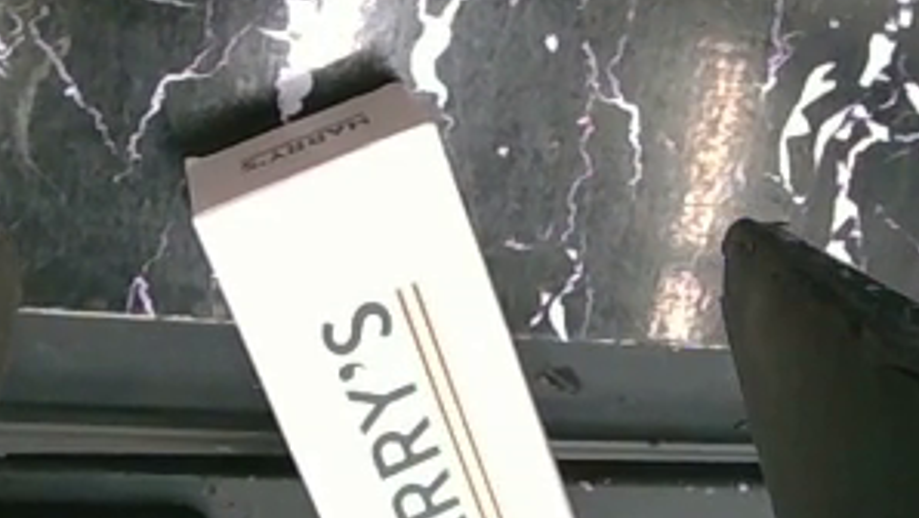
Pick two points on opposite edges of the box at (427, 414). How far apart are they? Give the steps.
True size ≈ 5.6 cm
Edges: (300, 464), (521, 379)
Apparent size = √((521 - 300)² + (464 - 379)²) = 237 px
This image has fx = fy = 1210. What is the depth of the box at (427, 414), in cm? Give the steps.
Depth = focal length · true size / apparent size = 1210 · 5.6 / 237 = 28.6 cm
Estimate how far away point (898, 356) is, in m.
0.10
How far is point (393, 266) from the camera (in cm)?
27.0
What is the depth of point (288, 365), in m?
0.27
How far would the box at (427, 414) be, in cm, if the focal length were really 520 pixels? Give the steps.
Depth = focal length · true size / apparent size = 520 · 5.6 / 237 = 12.3 cm
